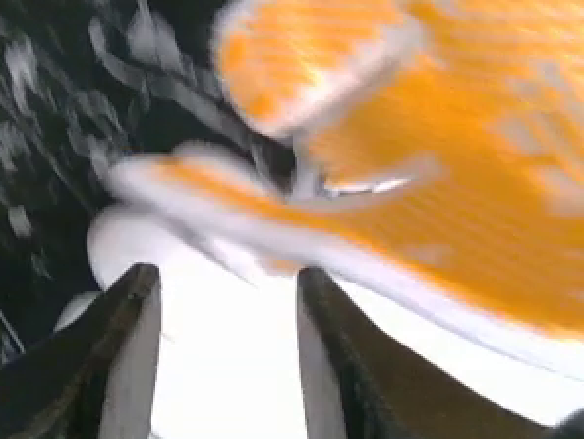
### So how far away from us is the held glove near (522, 162) in this picture?
[A] 0.134 metres [B] 0.217 metres
[A]

### Tell me the distance from the camera to pixel (120, 170).
[A] 0.448 metres [B] 0.267 metres
[B]

### Give the depth of pixel (233, 386) relative to the camera.
[A] 0.259 metres [B] 0.155 metres [C] 0.435 metres
[A]

### Distance, pixel (120, 170) to the held glove near (522, 162)?
[A] 0.078 metres [B] 0.037 metres [C] 0.166 metres
[C]

### Report the depth value at pixel (134, 20).
[A] 1.622 metres [B] 0.895 metres [C] 0.494 metres [D] 0.272 metres
[D]

### Depth reading at pixel (118, 148)?
[A] 0.541 metres [B] 0.268 metres
[B]

